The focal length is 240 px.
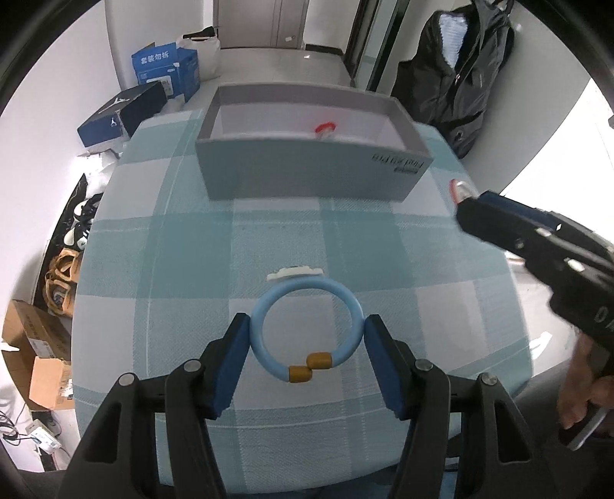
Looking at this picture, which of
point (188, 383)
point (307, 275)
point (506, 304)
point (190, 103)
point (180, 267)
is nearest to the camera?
point (188, 383)

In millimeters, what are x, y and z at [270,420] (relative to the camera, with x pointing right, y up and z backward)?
(-23, -101, -125)

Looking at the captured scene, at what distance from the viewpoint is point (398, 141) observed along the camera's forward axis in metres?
0.204

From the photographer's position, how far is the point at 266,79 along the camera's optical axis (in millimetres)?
1140

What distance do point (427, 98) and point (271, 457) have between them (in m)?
0.578

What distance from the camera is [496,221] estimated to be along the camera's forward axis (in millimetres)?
82

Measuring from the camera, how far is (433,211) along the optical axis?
21.8 centimetres

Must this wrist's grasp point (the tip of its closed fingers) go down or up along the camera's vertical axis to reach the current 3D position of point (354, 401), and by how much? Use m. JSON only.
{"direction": "down", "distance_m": 0.059}

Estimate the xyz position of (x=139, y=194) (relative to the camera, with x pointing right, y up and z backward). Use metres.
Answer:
(-0.157, 0.063, -0.176)

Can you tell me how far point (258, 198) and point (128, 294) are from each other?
5.20 inches

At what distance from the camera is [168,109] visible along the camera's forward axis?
724 mm

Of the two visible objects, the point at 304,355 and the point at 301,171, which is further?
the point at 301,171

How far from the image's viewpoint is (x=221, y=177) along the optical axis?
16.2cm

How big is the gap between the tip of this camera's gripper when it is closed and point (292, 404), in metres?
0.058

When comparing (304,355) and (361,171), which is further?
(361,171)

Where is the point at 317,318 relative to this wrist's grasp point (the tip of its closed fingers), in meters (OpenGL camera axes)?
(0.007, -0.004, -0.028)

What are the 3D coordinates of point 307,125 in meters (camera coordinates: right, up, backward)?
(0.000, 0.146, -0.225)

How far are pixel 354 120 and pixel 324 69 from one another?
66.76 inches

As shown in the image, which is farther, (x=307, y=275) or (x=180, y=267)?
(x=180, y=267)

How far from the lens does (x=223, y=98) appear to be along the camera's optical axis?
177 mm

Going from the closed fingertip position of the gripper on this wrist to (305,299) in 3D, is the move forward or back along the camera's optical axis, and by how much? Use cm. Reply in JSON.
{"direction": "forward", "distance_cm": 3.2}

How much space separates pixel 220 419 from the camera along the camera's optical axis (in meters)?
0.119

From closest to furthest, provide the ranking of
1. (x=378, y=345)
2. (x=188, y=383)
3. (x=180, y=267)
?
(x=188, y=383) → (x=378, y=345) → (x=180, y=267)

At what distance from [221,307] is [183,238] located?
0.064 metres

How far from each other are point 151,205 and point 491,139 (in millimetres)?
591

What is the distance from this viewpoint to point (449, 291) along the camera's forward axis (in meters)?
0.182

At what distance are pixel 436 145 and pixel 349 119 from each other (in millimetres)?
155
